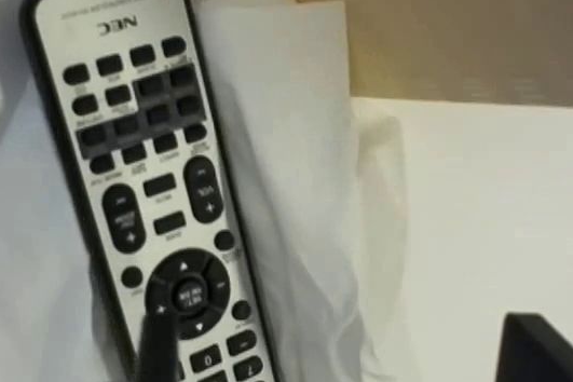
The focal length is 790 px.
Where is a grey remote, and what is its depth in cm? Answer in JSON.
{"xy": [117, 65], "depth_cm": 22.6}
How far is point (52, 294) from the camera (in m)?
0.243
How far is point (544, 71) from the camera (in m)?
0.190
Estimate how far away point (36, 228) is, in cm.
23.9
